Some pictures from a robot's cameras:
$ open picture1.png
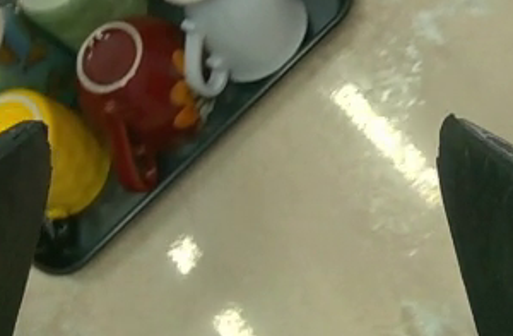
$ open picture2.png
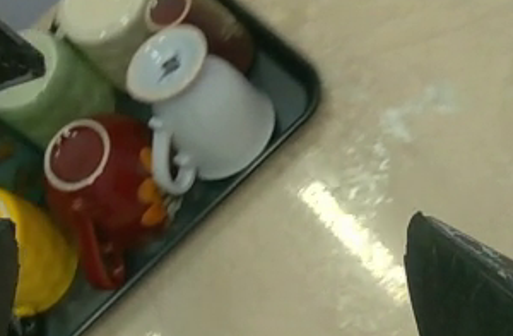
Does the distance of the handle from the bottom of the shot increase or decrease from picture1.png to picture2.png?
decrease
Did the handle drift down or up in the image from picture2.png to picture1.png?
up
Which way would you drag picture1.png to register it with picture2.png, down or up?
down
